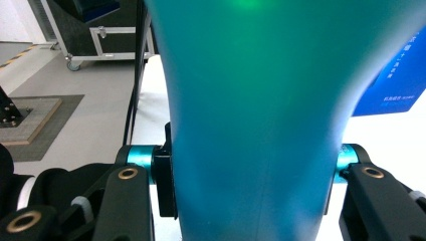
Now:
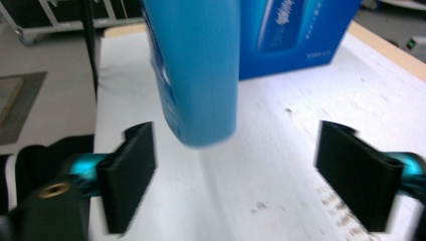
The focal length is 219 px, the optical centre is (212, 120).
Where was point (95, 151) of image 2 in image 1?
hidden
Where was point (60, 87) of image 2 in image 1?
[93, 111]
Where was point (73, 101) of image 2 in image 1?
[102, 125]
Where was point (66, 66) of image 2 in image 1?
[102, 92]
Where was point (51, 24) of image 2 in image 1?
[97, 54]
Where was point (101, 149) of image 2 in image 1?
hidden
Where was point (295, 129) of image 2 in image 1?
hidden
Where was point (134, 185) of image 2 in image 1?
on the gripper
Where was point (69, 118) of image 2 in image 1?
[95, 142]
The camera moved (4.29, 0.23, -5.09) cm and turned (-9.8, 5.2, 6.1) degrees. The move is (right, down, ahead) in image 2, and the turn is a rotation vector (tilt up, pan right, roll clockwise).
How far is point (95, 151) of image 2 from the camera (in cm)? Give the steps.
Same point in image 1: hidden, so can't triangulate
Estimated depth: about 25.9 cm
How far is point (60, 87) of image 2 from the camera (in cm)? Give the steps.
Same point in image 1: (93, 111)
Lens distortion: small
Corrected for the turn = (93, 111) rotated by (9.8, -5.2, -6.1) degrees = (61, 86)
Shift in x = 61 - 60 = 1 px, too small to triangulate
Estimated depth: about 140.8 cm
